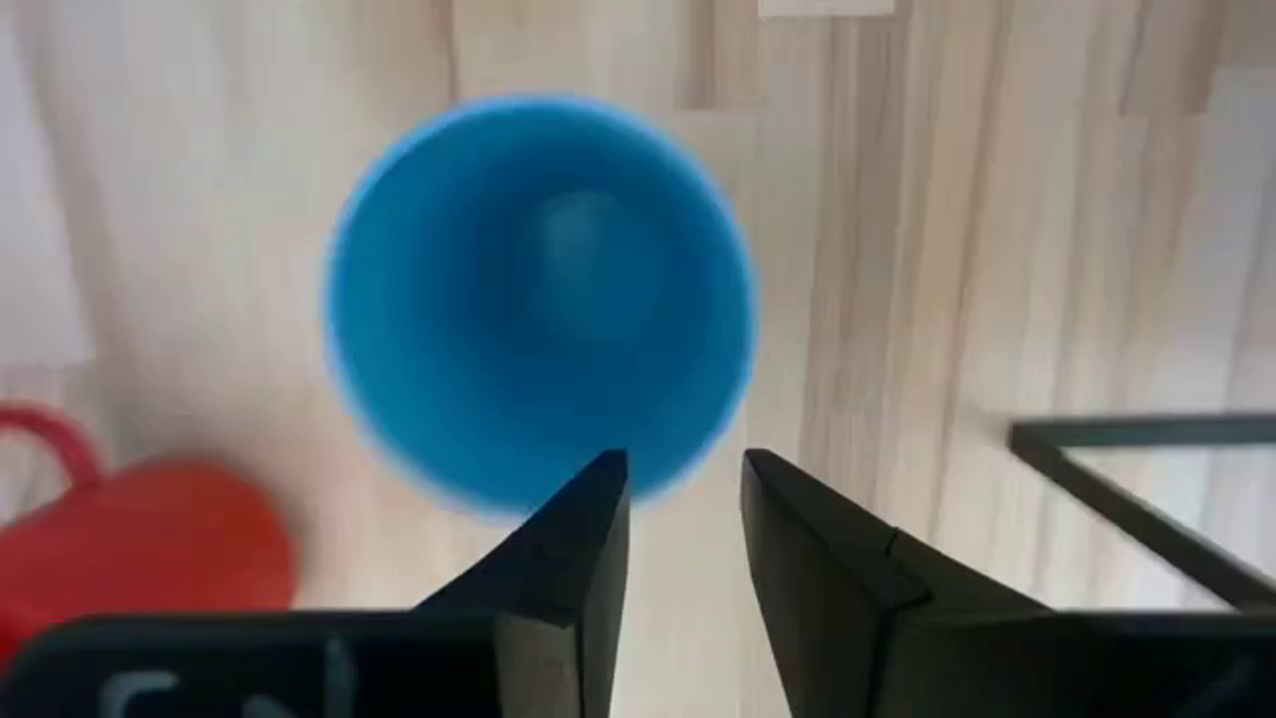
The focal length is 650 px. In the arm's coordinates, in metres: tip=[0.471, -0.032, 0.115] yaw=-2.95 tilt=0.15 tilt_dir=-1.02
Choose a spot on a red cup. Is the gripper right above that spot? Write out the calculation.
Red cup: at (162, 537)
Going straight down, the gripper lands at: (681, 341)
Gap right in the image: about -0.154 m
Gap up in the image: about -0.051 m
Image right, in the arm's axes = (cos(yaw), sin(yaw)) = (cos(-2.95), sin(-2.95)) = (-0.982, -0.190)
Image up, in the arm's axes = (-sin(yaw), cos(yaw)) = (0.190, -0.982)
Move = gap right * image right + gap up * image up = -0.154 * (-0.982, -0.190) + (-0.051) * (0.190, -0.982) = (0.142, 0.079) m
Target = tip + move = (0.471, -0.032) + (0.142, 0.079) = (0.613, 0.047) m
Distance to move = sqrt(0.142^2 + 0.079^2) = 0.162 m
Lined up (within 0.02 m)? 0.162 >= 0.02, so no
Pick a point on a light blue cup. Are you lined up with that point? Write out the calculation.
Light blue cup: at (543, 310)
Going straight down, the gripper lands at: (681, 341)
Gap right in the image: about -0.046 m
Gap up in the image: about 0.012 m
Image right, in the arm's axes = (cos(yaw), sin(yaw)) = (cos(-2.95), sin(-2.95)) = (-0.982, -0.190)
Image up, in the arm's axes = (-sin(yaw), cos(yaw)) = (0.190, -0.982)
Move = gap right * image right + gap up * image up = -0.046 * (-0.982, -0.190) + 0.012 * (0.190, -0.982) = (0.047, -0.003) m
Target = tip + move = (0.471, -0.032) + (0.047, -0.003) = (0.518, -0.035) m
Distance to move = sqrt(0.047^2 + (-0.003)^2) = 0.047 m
Lined up (within 0.02 m)? 0.047 >= 0.02, so no
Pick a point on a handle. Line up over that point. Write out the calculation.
Handle: at (54, 427)
Going straight down, the gripper lands at: (681, 341)
Gap right in the image: about -0.203 m
Gap up in the image: about -0.024 m
Image right, in the arm's axes = (cos(yaw), sin(yaw)) = (cos(-2.95), sin(-2.95)) = (-0.982, -0.190)
Image up, in the arm's axes = (-sin(yaw), cos(yaw)) = (0.190, -0.982)
Move = gap right * image right + gap up * image up = -0.203 * (-0.982, -0.190) + (-0.024) * (0.190, -0.982) = (0.195, 0.062) m
Target = tip + move = (0.471, -0.032) + (0.195, 0.062) = (0.666, 0.030) m
Distance to move = sqrt(0.195^2 + 0.062^2) = 0.205 m
Already lined up (within 0.02 m)? 0.205 >= 0.02, so no
